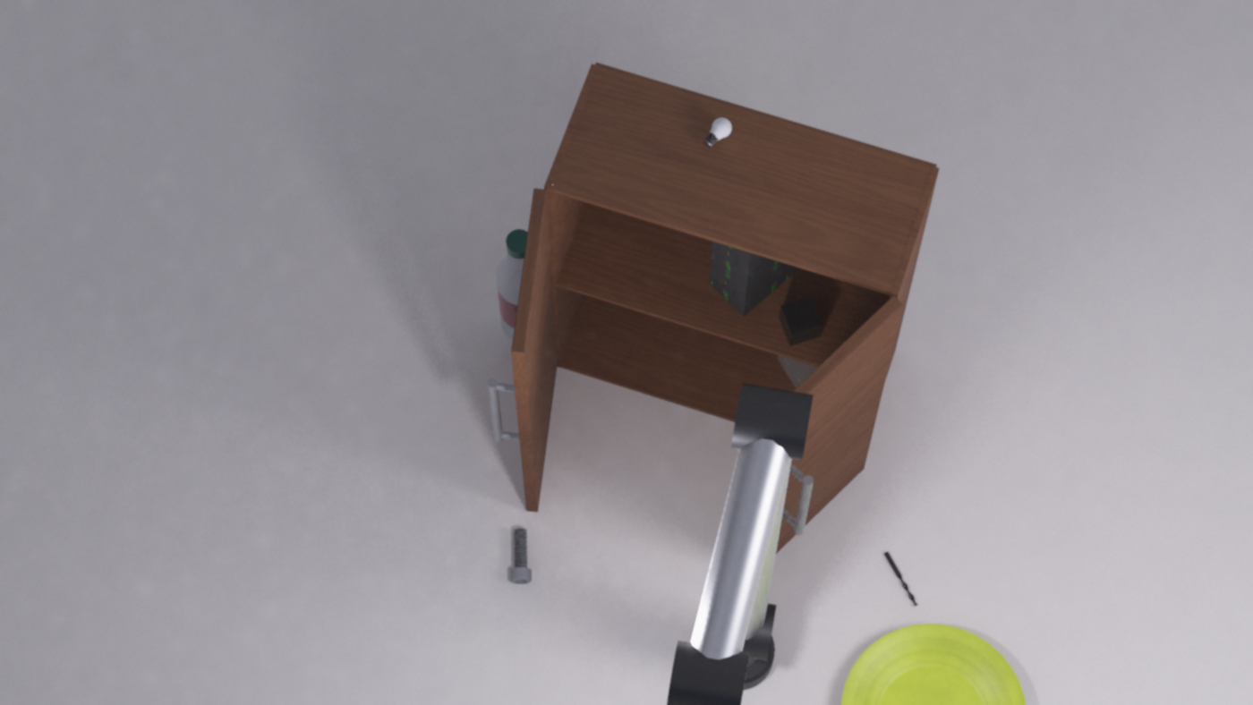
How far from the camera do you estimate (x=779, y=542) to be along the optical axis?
320.7 cm

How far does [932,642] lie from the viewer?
3.188m

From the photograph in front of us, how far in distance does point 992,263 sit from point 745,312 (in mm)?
449

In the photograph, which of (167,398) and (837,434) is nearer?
(837,434)

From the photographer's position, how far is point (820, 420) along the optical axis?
291.3 cm

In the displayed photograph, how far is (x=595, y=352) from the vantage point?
3.333 meters

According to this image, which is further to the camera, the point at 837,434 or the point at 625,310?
the point at 625,310

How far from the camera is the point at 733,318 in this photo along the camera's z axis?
308.5 cm

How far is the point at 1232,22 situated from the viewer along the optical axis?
3517mm

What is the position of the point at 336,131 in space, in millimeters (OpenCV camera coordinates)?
(-363, -278, 3456)

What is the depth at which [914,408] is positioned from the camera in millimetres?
3315

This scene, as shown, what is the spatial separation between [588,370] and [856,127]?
471mm

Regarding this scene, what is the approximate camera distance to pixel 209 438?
3.298 m

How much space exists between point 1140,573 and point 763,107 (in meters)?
0.749

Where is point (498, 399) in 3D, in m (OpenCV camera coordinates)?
(-0.140, 0.051, 3.006)

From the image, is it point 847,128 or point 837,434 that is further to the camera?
point 847,128

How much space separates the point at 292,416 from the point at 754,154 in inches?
28.98
